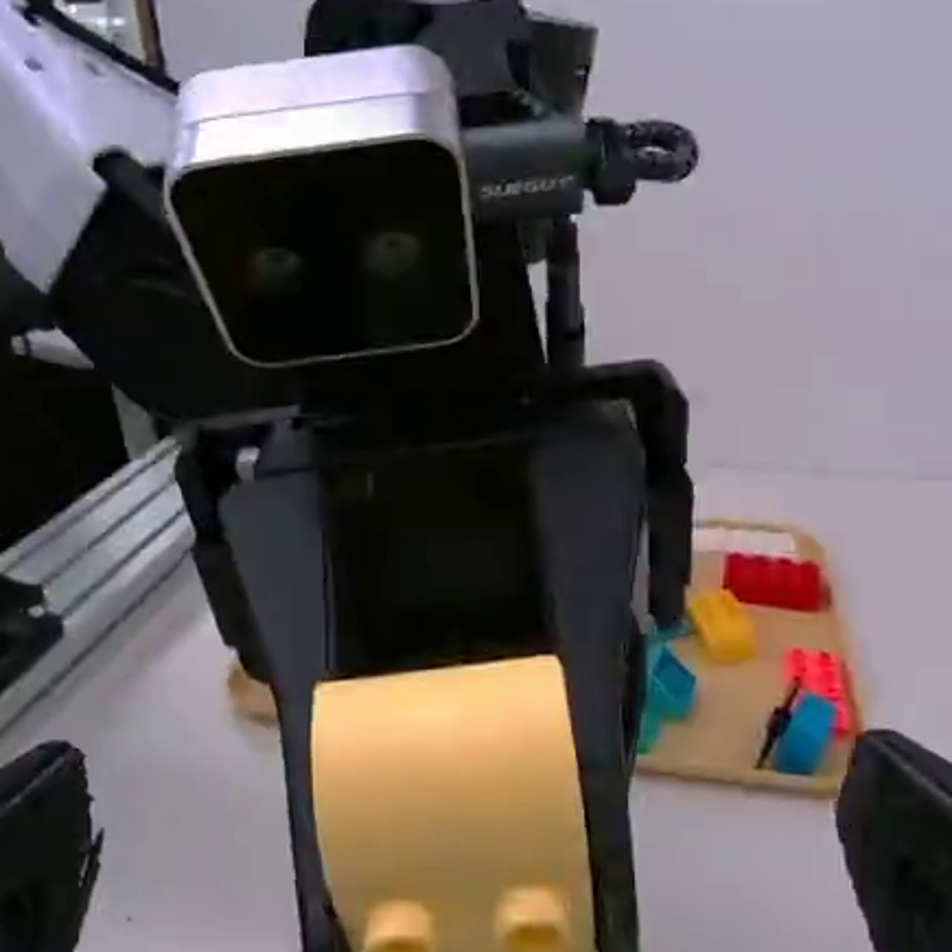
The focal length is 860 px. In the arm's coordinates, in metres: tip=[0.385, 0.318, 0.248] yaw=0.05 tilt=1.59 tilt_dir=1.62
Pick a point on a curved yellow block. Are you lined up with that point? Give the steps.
Curved yellow block: pixel (447, 797)
Going straight down, the gripper lands at: (473, 846)
Offset right in the image ≈ -0.003 m
Offset up in the image ≈ 0.003 m
Image right, in the arm's axes = (cos(yaw), sin(yaw)) = (cos(0.05), sin(0.05)) = (0.999, 0.050)
Image up, in the arm's axes = (-sin(yaw), cos(yaw)) = (-0.050, 0.999)
Move = offset right × image right + offset up × image up = -0.003 × (0.999, 0.050) + 0.003 × (-0.050, 0.999) = (-0.003, 0.003) m
Target = tip + move = (0.385, 0.318) + (-0.003, 0.003) = (0.382, 0.321) m
Distance to move = √((-0.003)² + 0.003²) = 0.004 m
Lined up (within 0.02 m)? 0.004 < 0.02, so yes
